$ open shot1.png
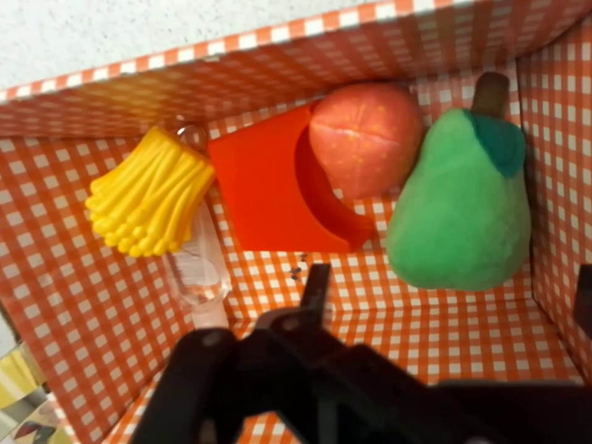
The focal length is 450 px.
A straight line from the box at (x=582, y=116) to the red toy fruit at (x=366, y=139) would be 8.0cm long.
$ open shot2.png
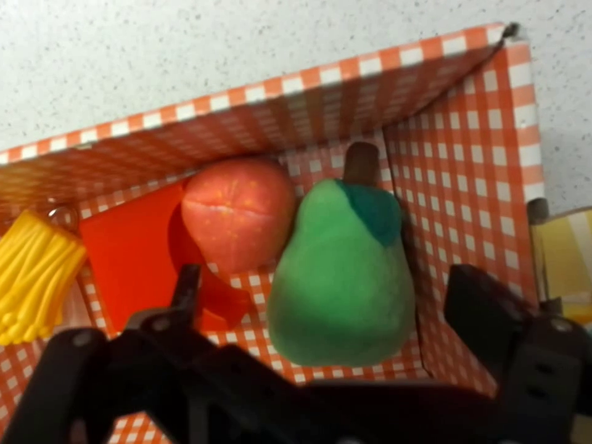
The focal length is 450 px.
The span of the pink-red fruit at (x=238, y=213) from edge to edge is 5.0cm.
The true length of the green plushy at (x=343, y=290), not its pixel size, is 7.8cm.
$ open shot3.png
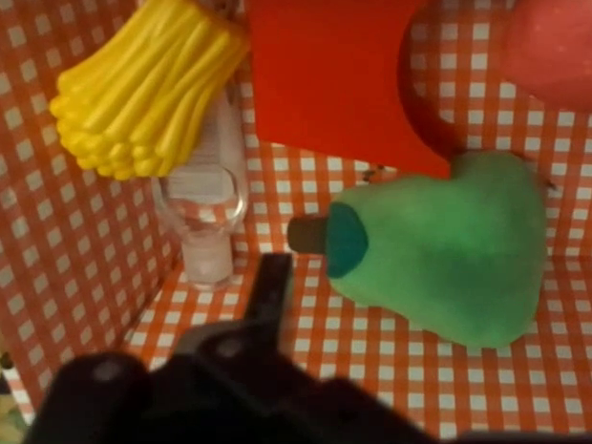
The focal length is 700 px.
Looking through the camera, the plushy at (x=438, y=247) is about 22.7cm away.
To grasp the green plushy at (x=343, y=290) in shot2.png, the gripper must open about 5.2cm.
